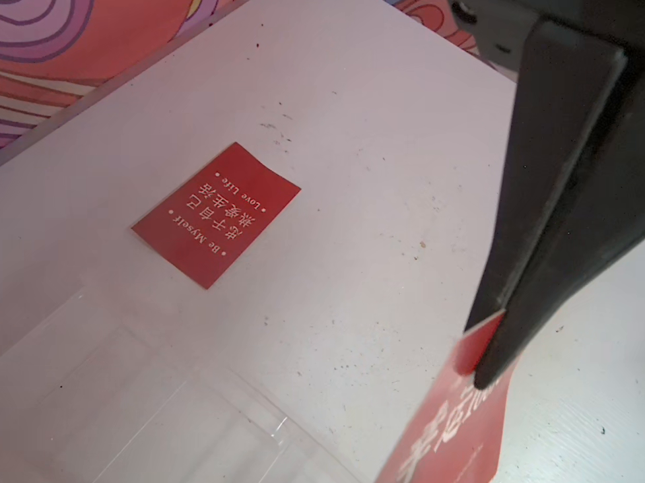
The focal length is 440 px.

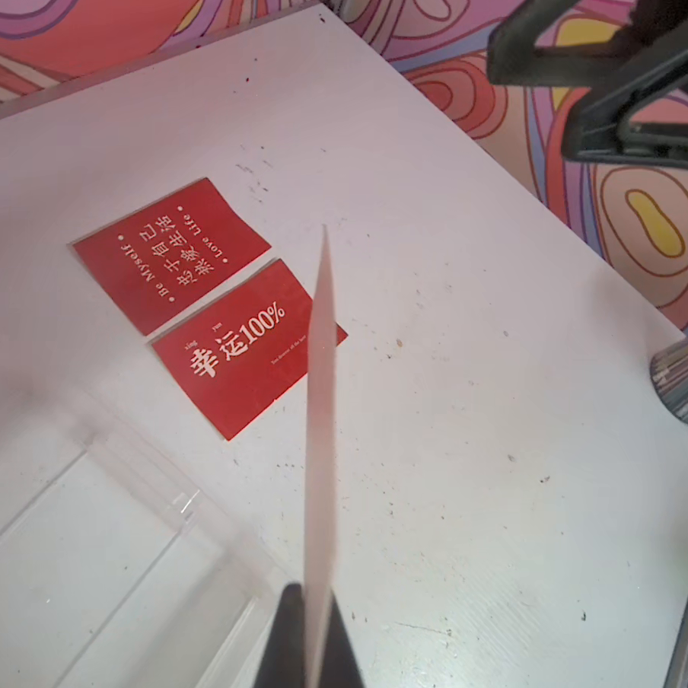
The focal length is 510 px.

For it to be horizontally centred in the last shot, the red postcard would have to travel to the right.
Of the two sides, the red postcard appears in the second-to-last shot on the left.
